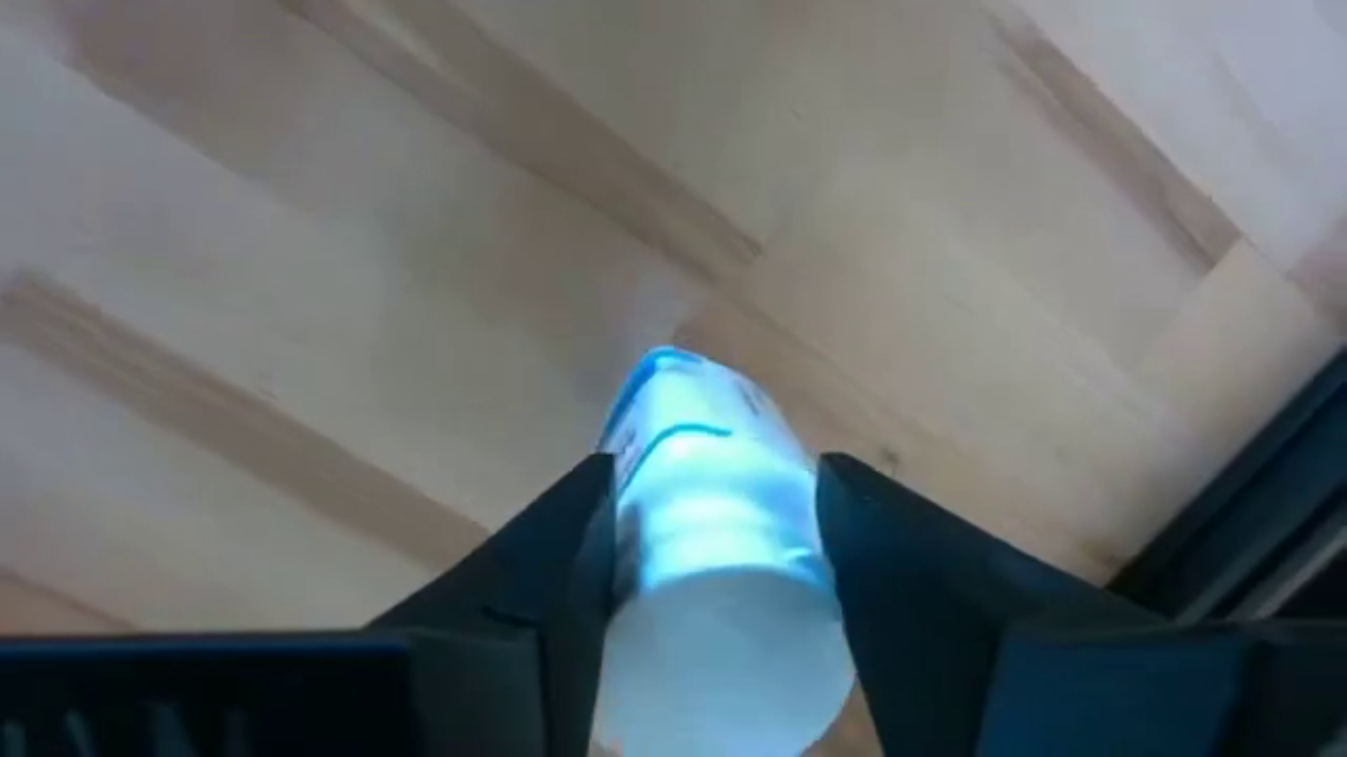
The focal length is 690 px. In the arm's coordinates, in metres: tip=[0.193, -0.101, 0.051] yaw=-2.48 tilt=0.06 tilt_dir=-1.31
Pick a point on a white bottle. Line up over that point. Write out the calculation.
White bottle: at (727, 659)
Going straight down, the gripper lands at: (740, 496)
Error right in the picture: about -0.003 m
Error up in the picture: about -0.014 m
Picture right, in the arm's axes = (cos(yaw), sin(yaw)) = (cos(-2.48), sin(-2.48)) = (-0.789, -0.614)
Picture up, in the arm's axes = (-sin(yaw), cos(yaw)) = (0.614, -0.789)
Move = error right * picture right + error up * picture up = -0.003 * (-0.789, -0.614) + (-0.014) * (0.614, -0.789) = (-0.006, 0.013) m
Target = tip + move = (0.193, -0.101) + (-0.006, 0.013) = (0.187, -0.088) m
Length of the move = sqrt((-0.006)^2 + 0.013^2) = 0.014 m
Already lined up (within 0.02 m)? 0.014 < 0.02, so yes
